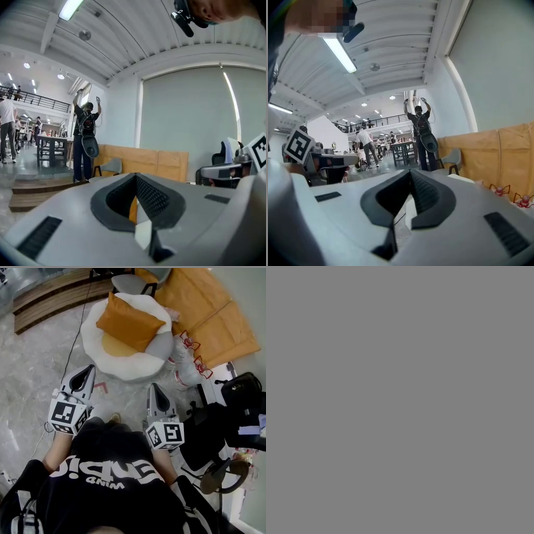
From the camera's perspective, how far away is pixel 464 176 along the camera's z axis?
3.233 feet

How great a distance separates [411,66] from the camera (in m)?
1.62

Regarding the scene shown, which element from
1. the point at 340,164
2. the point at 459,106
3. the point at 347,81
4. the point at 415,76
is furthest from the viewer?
the point at 415,76

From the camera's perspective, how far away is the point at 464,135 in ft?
3.08

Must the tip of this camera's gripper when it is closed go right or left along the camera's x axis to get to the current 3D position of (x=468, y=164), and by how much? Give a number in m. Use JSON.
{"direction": "right", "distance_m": 0.999}

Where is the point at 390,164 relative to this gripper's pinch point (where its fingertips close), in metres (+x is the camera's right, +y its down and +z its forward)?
(-0.442, 1.146, 2.785)

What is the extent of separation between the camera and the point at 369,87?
7.248 feet

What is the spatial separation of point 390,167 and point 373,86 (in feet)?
8.77

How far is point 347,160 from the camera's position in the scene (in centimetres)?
16.3

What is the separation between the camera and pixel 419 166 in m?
2.11

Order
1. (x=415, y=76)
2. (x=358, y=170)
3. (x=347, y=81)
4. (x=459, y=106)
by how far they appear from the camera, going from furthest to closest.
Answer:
1. (x=358, y=170)
2. (x=415, y=76)
3. (x=347, y=81)
4. (x=459, y=106)

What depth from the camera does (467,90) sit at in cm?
87.2

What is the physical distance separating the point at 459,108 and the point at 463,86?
0.42m

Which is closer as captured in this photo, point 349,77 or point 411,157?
point 349,77

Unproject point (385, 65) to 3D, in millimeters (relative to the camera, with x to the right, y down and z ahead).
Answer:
(-417, -1600, 1528)

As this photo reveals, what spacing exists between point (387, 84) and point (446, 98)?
1.76m

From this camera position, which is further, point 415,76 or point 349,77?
point 415,76

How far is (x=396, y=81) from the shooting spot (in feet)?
7.08

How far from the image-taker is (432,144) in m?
1.60

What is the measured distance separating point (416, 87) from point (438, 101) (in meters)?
0.92

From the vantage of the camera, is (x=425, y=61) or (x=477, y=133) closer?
(x=477, y=133)

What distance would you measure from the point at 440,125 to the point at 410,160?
5.874ft

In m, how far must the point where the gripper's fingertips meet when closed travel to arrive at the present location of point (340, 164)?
0.15

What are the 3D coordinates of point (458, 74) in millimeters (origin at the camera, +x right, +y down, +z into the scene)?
(971, -1032, 947)

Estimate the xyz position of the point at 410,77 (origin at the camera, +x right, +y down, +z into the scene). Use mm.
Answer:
(256, -1671, 2032)

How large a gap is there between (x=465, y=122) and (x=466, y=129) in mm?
119

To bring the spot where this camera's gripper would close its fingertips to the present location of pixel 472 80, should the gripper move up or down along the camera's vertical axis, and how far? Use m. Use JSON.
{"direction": "up", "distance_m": 0.814}
